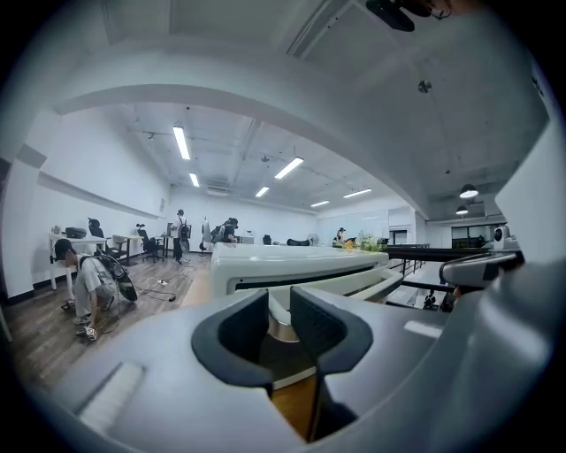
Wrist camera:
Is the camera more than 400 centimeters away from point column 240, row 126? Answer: No.
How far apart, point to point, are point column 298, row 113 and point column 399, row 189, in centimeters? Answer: That's roughly 265.2 centimeters.
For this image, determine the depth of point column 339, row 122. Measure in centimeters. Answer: Depth: 127.0 centimeters.
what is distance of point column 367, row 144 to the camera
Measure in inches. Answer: The depth is 59.9 inches.
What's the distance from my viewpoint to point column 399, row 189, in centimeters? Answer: 223.8 centimeters.
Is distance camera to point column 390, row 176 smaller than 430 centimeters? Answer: Yes.
